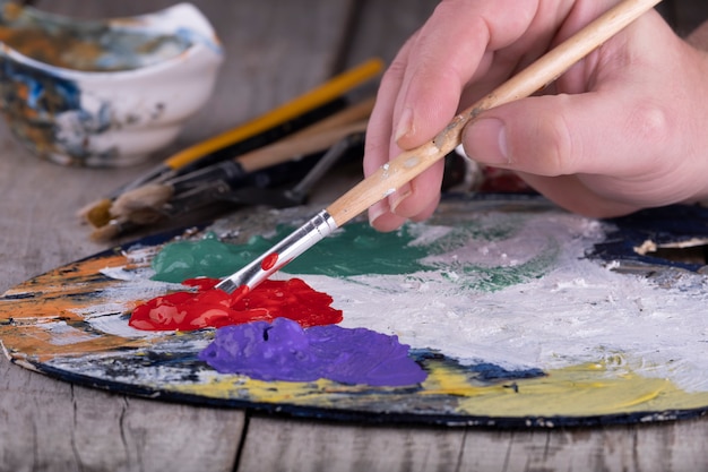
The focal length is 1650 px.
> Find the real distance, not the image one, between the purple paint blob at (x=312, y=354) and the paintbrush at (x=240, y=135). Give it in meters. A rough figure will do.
Roughly 0.22 m
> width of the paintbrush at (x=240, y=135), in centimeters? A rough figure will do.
Roughly 1 cm
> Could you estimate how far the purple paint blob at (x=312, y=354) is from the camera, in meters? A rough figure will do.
Roughly 0.49 m
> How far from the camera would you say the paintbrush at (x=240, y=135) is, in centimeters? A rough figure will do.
Roughly 69 cm
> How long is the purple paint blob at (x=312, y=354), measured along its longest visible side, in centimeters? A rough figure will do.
Roughly 7 cm
